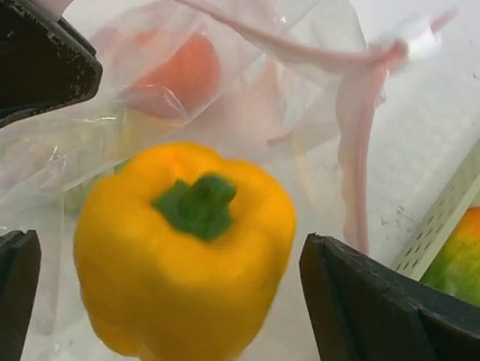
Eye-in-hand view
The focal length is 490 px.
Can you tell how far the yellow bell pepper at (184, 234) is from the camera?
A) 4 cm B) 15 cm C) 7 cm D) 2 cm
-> B
